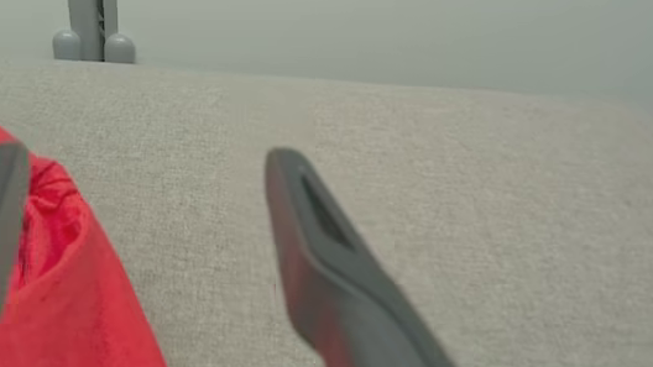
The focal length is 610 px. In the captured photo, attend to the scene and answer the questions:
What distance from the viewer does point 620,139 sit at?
1.479ft

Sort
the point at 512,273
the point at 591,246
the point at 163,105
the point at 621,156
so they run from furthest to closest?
the point at 621,156 → the point at 163,105 → the point at 591,246 → the point at 512,273

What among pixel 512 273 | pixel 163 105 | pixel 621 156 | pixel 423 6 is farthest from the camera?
pixel 423 6

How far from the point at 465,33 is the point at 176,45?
1.107 feet

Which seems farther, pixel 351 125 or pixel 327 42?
pixel 327 42

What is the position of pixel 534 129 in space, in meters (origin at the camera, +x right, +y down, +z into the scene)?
(0.131, -0.037, 0.443)

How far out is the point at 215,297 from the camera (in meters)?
0.268

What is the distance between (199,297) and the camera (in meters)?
0.266

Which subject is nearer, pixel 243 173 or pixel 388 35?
pixel 243 173

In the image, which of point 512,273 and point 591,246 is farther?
point 591,246

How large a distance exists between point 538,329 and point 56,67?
13.66 inches

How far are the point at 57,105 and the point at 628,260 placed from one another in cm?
32.9

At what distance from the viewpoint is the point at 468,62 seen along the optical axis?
0.768 meters

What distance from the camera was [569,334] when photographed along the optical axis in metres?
0.297

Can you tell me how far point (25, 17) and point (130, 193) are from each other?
0.510m

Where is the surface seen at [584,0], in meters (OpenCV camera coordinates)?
(0.271, -0.200, 0.728)

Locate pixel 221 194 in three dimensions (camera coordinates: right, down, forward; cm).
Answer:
(-5.5, 0.6, 32.1)

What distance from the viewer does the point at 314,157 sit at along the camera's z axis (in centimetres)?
36.5

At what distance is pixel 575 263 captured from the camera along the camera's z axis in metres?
0.335

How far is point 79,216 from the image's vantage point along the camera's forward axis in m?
0.201

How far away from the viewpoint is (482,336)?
0.937 feet

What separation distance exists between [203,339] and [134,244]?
61 mm

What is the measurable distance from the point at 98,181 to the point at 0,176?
0.786 feet
